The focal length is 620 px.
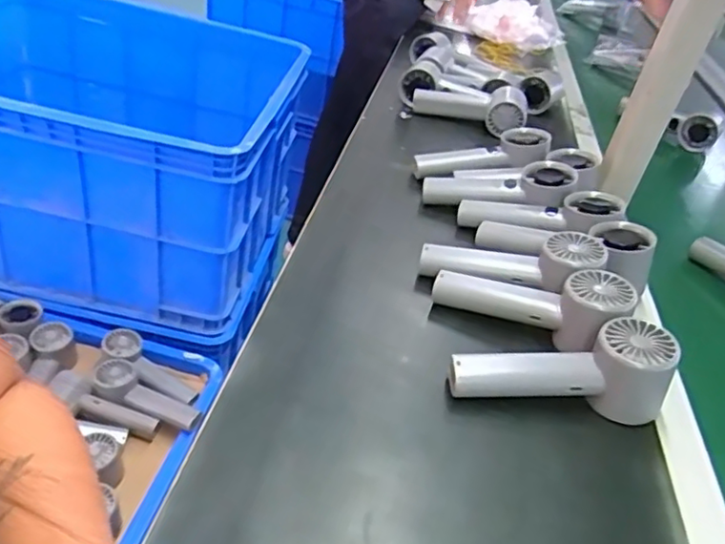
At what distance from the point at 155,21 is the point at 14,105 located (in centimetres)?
49.1

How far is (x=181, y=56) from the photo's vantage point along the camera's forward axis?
1.240m

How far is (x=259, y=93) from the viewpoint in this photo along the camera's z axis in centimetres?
123.4

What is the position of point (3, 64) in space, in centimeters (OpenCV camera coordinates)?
(-71.3, -41.2, 126.7)

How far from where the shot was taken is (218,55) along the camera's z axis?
1.237 metres

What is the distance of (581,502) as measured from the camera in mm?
379

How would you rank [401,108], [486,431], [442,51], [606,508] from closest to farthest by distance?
[606,508], [486,431], [401,108], [442,51]

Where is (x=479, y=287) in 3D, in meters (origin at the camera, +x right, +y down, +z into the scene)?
(0.099, 0.013, 0.518)

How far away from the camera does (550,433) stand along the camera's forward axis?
42.7cm

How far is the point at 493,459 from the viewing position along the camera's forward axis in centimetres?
40.2

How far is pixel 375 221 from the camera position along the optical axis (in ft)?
2.133

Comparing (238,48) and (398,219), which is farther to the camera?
(238,48)

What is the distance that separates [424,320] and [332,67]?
1274mm

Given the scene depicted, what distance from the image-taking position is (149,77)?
126.1cm

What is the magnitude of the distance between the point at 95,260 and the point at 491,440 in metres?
0.757

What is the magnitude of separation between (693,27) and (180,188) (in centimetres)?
65.2

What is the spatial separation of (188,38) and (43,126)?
480 mm

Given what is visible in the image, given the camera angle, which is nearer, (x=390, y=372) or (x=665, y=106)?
(x=390, y=372)

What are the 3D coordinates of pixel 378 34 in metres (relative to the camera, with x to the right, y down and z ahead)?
(0.032, -0.467, 1.224)

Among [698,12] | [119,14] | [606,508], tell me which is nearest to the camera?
[606,508]

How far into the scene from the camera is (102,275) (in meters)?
0.988

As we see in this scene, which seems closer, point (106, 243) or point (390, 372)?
point (390, 372)

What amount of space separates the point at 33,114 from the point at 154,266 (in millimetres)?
266
